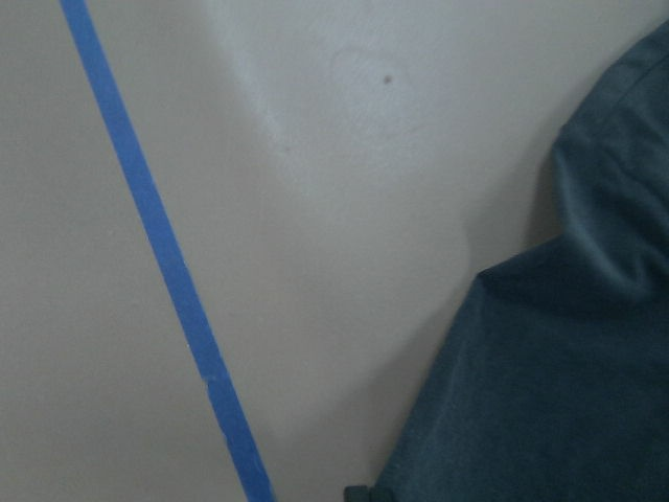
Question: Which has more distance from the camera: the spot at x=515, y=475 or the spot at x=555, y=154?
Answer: The spot at x=555, y=154.

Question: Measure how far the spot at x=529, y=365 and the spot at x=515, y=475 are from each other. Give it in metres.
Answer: 0.045 metres.

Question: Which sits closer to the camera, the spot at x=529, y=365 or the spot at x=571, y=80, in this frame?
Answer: The spot at x=529, y=365.

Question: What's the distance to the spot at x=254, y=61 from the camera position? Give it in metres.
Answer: 0.223 metres.

